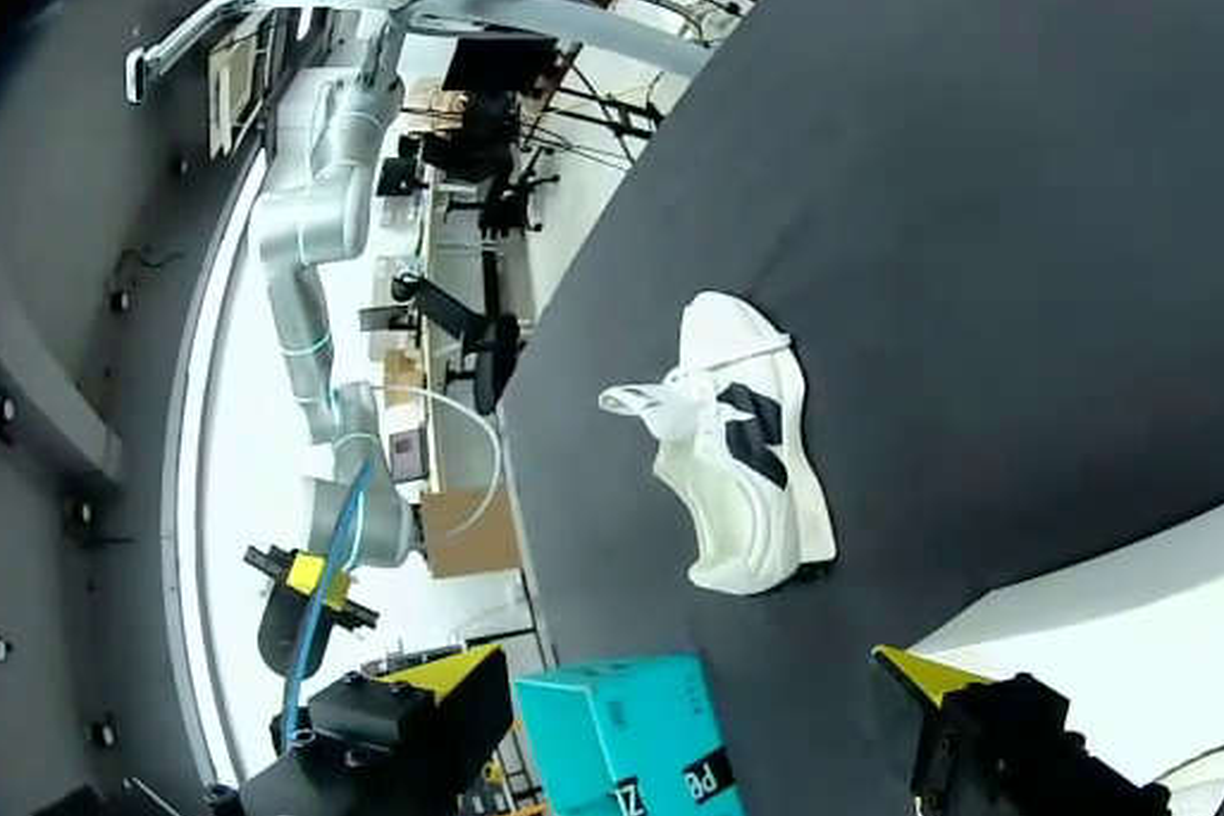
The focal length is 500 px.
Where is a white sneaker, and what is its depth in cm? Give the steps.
Location: (724, 416)
Opposite edges: (661, 480), (803, 407)
Size in pixels = √((803 - 661)² + (480 - 407)²) = 160 px
Physical size ≈ 14.2 cm
Depth = focal length × physical size / size in pixels = 500 × 14.2 / 160 = 44.4 cm
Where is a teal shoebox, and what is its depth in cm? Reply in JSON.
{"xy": [623, 733], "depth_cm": 51.7}
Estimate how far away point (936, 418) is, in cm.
34.2
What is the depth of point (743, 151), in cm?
47.4
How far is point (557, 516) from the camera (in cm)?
96.7
